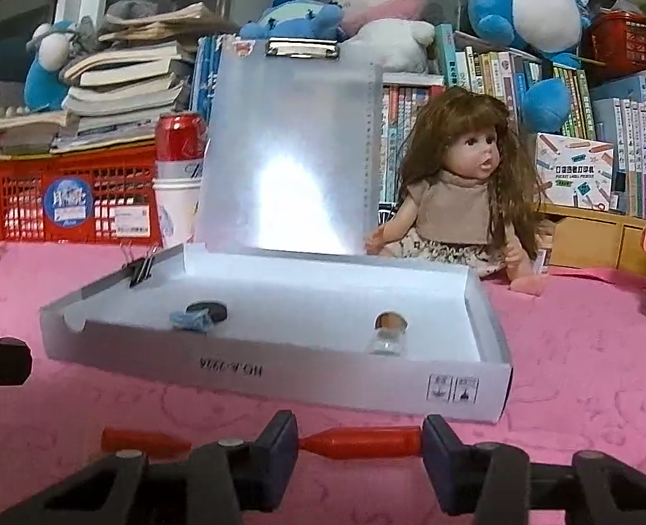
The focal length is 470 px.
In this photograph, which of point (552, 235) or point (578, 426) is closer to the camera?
point (578, 426)

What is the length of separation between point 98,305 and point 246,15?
705 millimetres

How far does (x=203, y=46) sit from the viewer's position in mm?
604

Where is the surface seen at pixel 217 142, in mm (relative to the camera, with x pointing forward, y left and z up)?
(591, 138, 158)

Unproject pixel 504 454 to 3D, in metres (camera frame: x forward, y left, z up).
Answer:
(0.085, -0.037, -0.039)

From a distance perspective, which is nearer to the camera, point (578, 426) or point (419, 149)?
point (578, 426)

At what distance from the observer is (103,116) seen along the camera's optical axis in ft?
2.032

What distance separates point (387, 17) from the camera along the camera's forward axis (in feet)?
2.162

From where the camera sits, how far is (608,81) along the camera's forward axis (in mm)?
621

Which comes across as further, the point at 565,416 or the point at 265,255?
the point at 265,255

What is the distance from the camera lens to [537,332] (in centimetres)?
37.5

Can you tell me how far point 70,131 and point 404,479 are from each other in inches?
26.74

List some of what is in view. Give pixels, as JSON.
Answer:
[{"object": "small glass bottle", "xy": [381, 344]}]

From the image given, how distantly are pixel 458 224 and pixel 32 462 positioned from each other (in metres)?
0.485

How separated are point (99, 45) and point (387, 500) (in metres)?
0.811

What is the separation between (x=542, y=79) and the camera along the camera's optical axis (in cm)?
61.0

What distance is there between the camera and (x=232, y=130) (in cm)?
59.6

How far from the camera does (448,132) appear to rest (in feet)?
1.624
